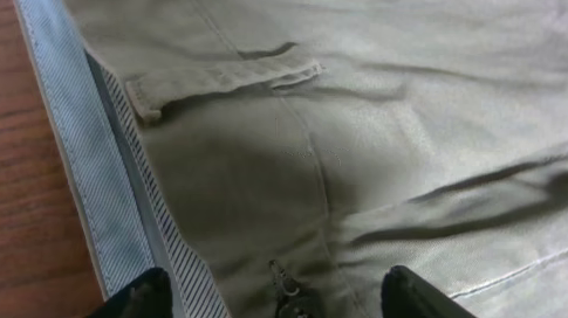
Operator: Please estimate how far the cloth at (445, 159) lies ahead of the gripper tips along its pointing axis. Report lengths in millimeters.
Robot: 63 mm
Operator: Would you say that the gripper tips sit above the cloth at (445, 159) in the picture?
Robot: no
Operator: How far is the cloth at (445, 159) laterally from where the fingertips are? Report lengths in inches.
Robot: right by 2.6 in
